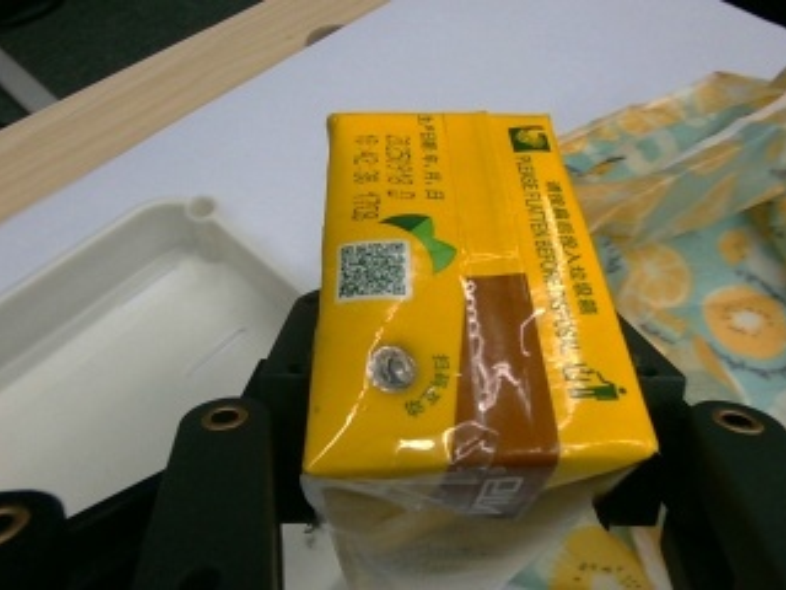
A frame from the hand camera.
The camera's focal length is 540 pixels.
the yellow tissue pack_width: 4.1 centimetres
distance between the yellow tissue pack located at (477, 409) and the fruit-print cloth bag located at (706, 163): 21.4 centimetres
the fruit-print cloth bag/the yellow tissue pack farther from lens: the fruit-print cloth bag
